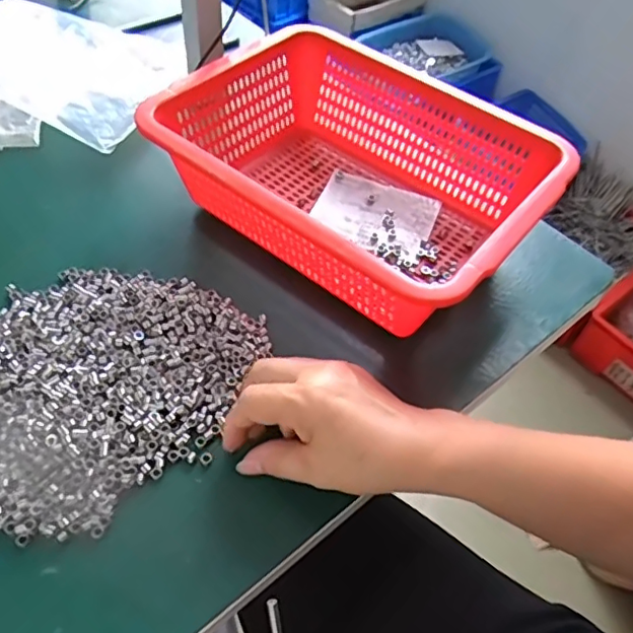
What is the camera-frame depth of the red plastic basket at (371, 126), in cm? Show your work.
Opposite edges: (192, 72), (494, 273)
Real span across the line of sight ~ 30.8 cm
Span in the image = sqrt((494 - 192)**2 + (273 - 72)**2) = 363 px
Focal length ~ 590 px
Depth = focal length * real span / span in the image = 590 * 30.8 / 363 = 50.1 cm
